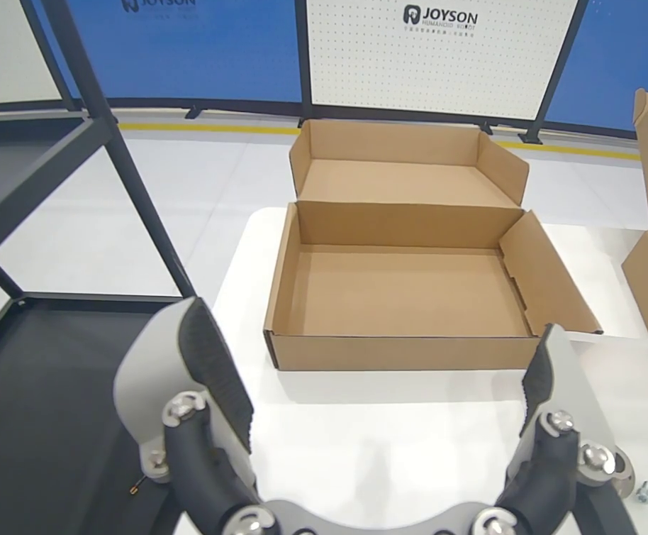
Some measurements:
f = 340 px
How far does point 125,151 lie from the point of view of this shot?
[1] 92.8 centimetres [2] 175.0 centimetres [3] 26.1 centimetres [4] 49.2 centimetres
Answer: 4
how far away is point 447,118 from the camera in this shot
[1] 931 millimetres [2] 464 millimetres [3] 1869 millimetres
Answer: 3
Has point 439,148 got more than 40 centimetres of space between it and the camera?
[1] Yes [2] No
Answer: 1
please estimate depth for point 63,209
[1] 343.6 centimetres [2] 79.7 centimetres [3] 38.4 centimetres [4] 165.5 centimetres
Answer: 4
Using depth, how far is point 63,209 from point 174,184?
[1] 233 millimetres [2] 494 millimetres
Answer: 2
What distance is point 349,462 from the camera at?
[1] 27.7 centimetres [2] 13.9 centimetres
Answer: 1
